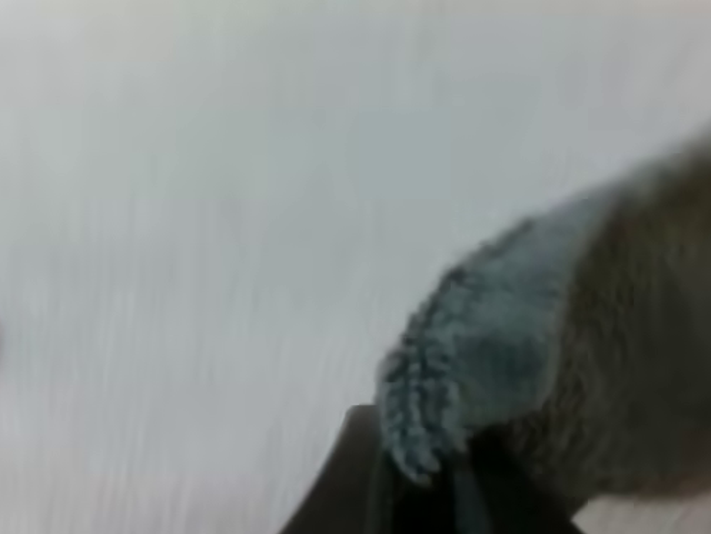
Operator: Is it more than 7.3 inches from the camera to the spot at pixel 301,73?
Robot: Yep
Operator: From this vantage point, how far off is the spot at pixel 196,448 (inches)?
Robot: Roughly 14.1 inches from the viewpoint.
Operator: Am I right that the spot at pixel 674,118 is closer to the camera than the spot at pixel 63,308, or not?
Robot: Yep
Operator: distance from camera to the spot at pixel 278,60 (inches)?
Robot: Roughly 16.4 inches from the viewpoint.
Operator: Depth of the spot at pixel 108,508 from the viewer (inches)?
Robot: Roughly 14.4 inches.
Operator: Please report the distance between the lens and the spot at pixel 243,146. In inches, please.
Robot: Looks like 15.9 inches.
